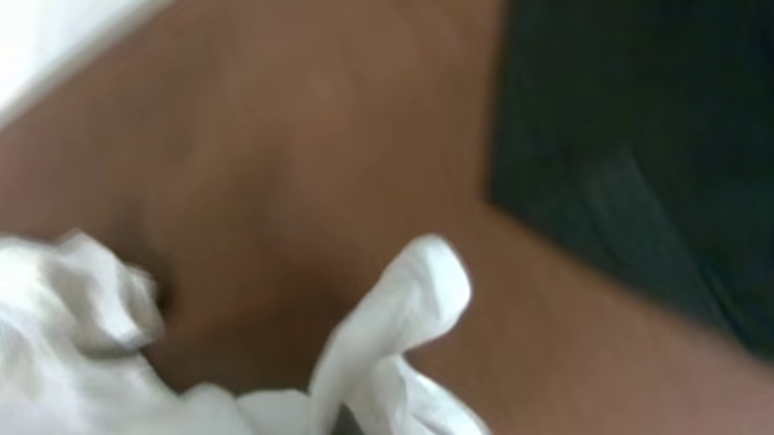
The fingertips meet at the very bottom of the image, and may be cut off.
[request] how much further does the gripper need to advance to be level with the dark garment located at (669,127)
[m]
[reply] 0.150 m
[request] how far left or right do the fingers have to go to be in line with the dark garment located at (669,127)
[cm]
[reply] 15.0 cm right
